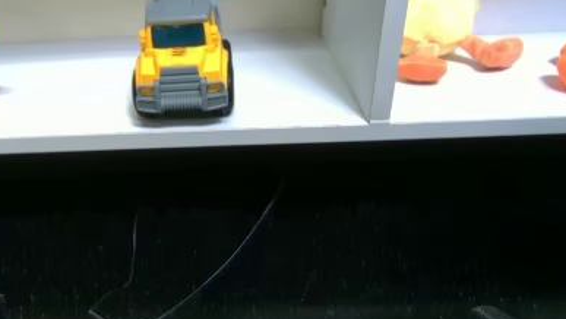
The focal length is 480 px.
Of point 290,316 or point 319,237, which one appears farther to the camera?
point 319,237

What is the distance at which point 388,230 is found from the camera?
0.363 m

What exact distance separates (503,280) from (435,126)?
0.110 meters

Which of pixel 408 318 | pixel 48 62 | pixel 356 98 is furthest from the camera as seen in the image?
pixel 48 62

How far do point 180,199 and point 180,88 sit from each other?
14.0 cm

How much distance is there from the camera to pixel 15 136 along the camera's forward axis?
27.8 centimetres

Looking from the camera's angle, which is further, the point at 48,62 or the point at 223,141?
the point at 48,62

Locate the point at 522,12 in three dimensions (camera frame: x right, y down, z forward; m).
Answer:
(0.197, -0.122, 0.437)

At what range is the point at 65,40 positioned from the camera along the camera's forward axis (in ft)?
1.426

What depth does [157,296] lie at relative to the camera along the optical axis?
0.969ft

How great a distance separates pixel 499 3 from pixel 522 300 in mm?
249

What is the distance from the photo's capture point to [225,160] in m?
0.441

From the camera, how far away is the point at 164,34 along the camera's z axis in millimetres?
280

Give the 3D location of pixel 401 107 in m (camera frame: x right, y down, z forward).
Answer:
(0.073, -0.032, 0.317)

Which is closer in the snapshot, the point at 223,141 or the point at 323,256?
the point at 223,141

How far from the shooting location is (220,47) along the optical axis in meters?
0.291

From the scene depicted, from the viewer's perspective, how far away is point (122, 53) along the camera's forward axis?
0.404m

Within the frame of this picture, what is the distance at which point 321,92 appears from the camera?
338 mm

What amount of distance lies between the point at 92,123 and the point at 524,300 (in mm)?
289

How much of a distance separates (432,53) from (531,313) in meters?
0.181

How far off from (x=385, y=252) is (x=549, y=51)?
0.205 meters

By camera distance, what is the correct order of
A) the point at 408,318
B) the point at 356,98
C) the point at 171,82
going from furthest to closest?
the point at 356,98 → the point at 408,318 → the point at 171,82

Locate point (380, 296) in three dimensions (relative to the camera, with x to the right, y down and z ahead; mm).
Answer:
(60, 86, 305)
